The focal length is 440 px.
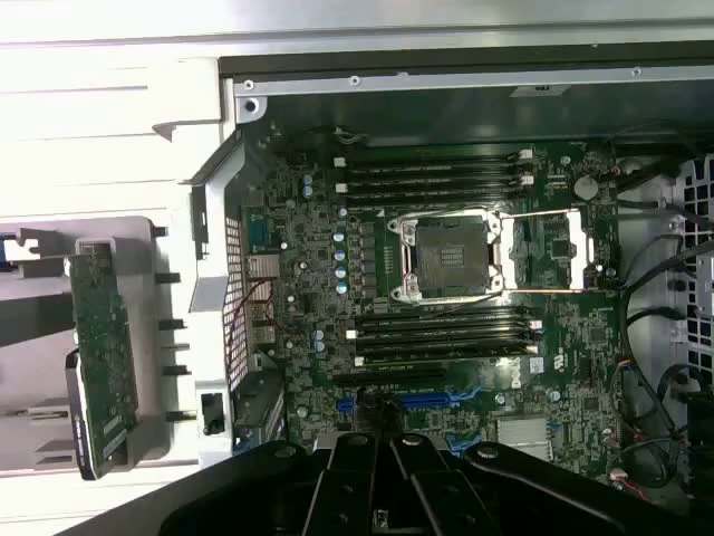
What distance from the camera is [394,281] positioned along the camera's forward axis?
359 millimetres

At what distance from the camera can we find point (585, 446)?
370mm

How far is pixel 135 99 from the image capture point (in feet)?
1.204

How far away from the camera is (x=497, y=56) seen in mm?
207

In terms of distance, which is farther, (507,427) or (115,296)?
(507,427)

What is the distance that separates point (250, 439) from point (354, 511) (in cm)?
19.2

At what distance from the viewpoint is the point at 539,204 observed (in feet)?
1.184

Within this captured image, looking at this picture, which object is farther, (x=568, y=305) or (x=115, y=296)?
(x=568, y=305)

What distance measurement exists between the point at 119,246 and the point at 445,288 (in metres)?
0.257

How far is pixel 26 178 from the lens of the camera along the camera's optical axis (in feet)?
1.206

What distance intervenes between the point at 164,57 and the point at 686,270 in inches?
18.68

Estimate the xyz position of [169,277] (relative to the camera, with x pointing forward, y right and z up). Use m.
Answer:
(0.374, -0.160, -0.004)

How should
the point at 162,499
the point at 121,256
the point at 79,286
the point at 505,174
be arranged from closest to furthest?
the point at 162,499, the point at 79,286, the point at 121,256, the point at 505,174

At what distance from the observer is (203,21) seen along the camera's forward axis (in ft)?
1.197

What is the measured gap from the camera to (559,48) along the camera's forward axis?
20.7 cm

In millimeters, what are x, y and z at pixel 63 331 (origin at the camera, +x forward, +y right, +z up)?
(344, -232, -46)

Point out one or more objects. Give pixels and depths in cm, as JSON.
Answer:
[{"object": "motherboard", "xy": [446, 280], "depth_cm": 35.9}, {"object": "gpu", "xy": [104, 357], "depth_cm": 31.3}]

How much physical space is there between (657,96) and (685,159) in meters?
0.163
